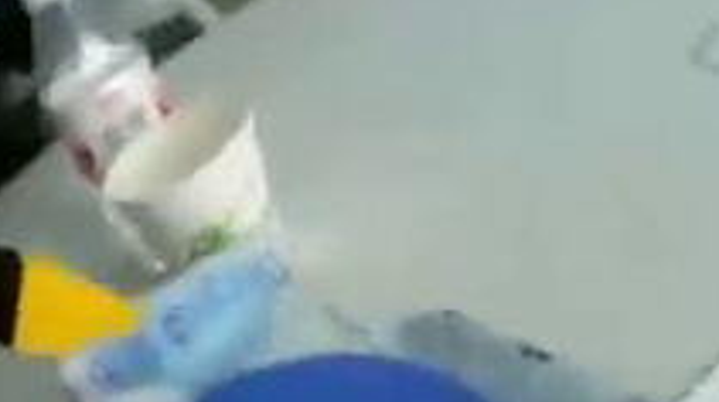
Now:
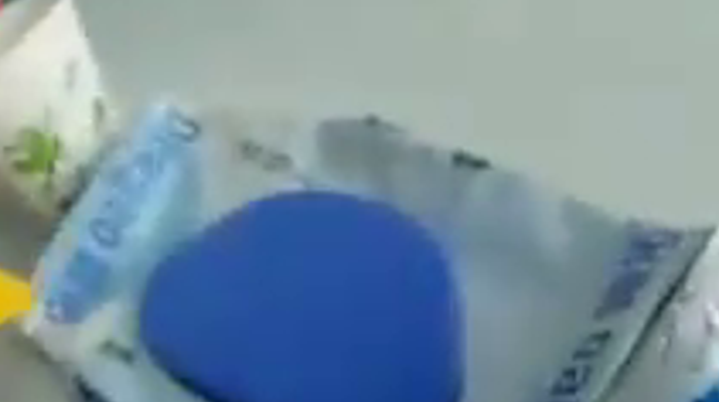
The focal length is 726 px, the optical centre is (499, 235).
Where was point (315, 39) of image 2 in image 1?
[441, 169]
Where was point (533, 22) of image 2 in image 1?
[627, 179]
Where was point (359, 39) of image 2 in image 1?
[481, 175]
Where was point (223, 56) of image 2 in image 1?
[356, 172]
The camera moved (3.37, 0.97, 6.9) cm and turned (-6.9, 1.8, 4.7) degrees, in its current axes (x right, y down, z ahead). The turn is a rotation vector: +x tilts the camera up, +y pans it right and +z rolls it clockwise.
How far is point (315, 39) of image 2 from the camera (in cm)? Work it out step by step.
Same point in image 1: (441, 169)
Lens distortion: too large to triangulate
Estimated depth ~ 30.2 cm
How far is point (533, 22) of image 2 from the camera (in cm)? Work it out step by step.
Same point in image 1: (627, 179)
Lens distortion: too large to triangulate
Estimated depth ~ 27.2 cm
